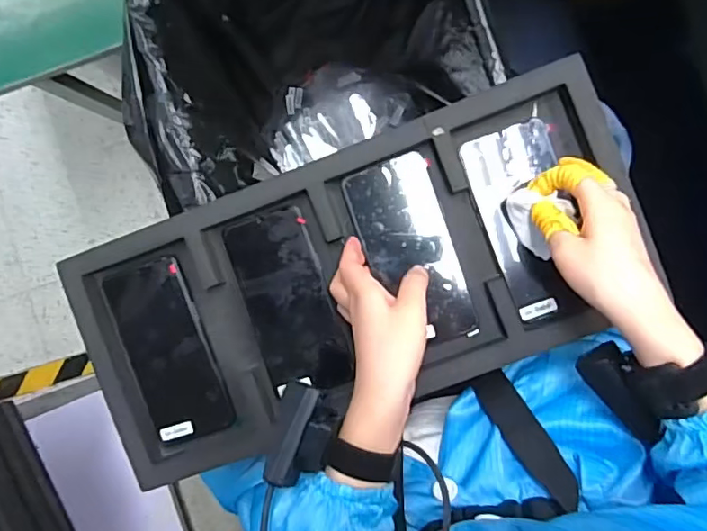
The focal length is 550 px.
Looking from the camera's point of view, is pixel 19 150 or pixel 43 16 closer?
pixel 43 16

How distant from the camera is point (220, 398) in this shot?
19.57 inches

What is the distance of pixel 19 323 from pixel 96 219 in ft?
0.903

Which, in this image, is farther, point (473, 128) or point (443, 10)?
point (443, 10)

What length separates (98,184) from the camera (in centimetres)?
108.5

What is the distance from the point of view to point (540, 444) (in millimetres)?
459

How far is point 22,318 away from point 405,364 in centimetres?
102.5

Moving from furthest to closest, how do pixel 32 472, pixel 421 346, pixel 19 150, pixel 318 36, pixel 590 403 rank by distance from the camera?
pixel 19 150 > pixel 318 36 > pixel 32 472 > pixel 590 403 > pixel 421 346

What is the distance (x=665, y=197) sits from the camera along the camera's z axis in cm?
115.8

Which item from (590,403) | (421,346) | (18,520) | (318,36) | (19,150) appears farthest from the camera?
(19,150)

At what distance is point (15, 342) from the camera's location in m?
1.136

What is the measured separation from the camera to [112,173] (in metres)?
1.072

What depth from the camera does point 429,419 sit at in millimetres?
532

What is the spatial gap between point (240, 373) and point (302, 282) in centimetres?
10.0

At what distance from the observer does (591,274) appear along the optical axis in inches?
14.68

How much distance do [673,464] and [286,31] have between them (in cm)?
60.7

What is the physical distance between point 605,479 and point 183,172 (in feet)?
1.473

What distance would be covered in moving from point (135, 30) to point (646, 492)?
59.1 centimetres

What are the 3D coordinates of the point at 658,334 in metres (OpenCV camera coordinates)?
(0.198, 0.045, 0.356)

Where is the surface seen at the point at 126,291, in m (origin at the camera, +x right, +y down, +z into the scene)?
(-0.207, 0.023, 0.501)

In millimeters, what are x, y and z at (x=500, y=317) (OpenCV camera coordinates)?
(127, 45, 472)

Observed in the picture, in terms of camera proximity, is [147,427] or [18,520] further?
[18,520]

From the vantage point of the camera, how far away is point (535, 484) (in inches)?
17.40
